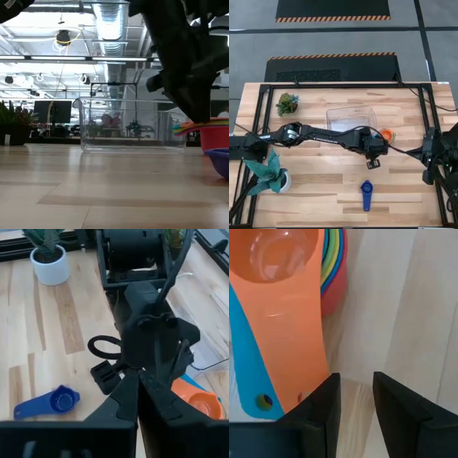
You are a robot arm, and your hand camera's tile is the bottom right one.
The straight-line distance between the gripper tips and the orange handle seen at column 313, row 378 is 0.9 inches.
